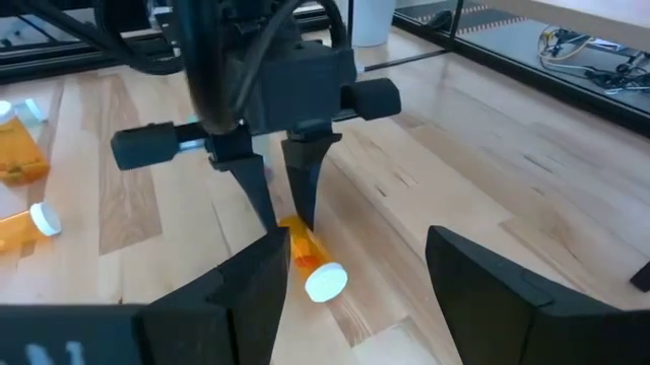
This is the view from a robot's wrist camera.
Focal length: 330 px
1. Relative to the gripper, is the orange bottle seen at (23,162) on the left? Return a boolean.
true
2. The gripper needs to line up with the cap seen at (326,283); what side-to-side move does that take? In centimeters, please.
left: 1.2 cm
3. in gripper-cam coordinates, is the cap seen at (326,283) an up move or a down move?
down
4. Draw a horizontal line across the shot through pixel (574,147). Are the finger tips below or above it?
below
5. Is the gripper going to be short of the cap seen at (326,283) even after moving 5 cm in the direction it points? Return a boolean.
true
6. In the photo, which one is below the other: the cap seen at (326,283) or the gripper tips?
the cap seen at (326,283)
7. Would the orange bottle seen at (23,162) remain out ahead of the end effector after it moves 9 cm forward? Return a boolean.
true
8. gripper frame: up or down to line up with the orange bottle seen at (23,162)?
down
